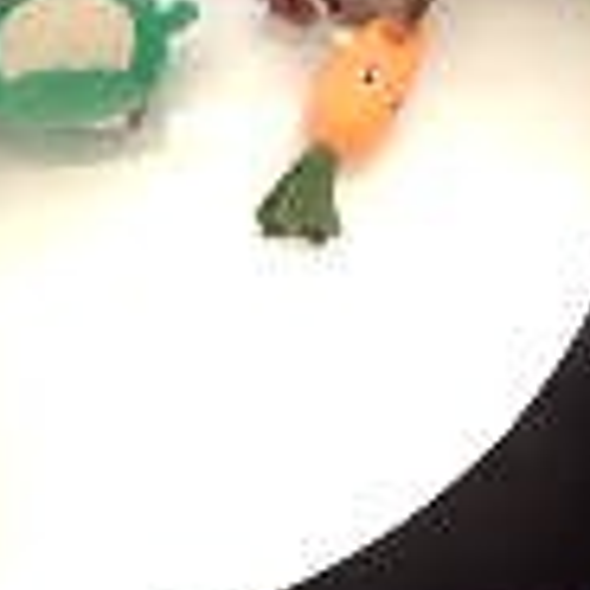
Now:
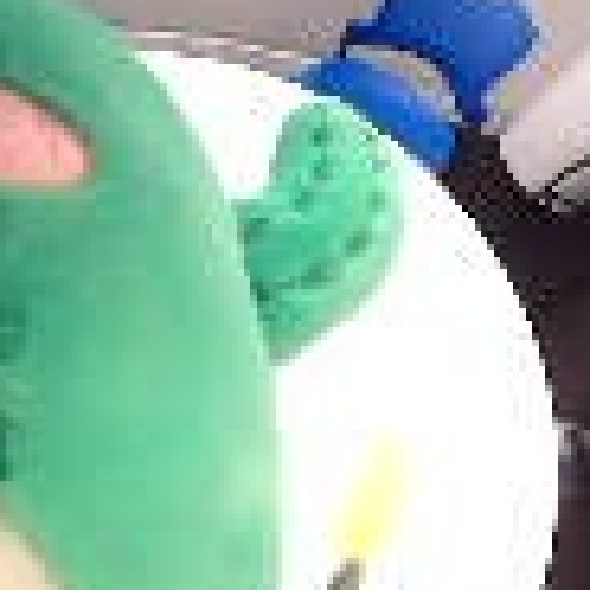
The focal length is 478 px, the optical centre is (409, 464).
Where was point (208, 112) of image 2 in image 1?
out of view
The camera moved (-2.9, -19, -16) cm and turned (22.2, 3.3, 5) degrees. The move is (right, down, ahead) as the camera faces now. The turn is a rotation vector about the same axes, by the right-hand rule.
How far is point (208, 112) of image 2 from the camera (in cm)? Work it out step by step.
In image 1: out of view, so can't triangulate
Estimated depth ≈ 55.9 cm
